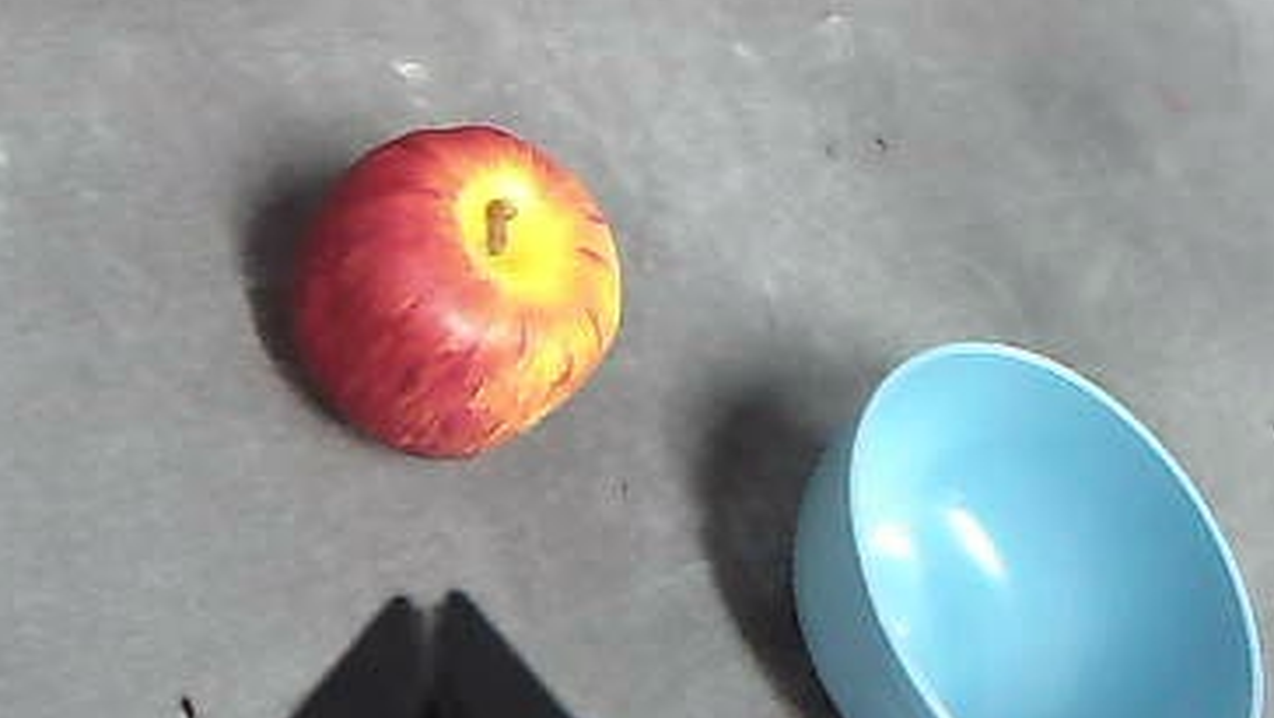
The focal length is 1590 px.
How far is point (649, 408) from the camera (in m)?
0.424
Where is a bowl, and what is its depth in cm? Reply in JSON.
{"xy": [1023, 611], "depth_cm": 42.8}
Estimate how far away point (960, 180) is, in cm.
52.8
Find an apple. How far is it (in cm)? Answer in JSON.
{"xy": [456, 295], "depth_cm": 34.3}
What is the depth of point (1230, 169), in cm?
59.9
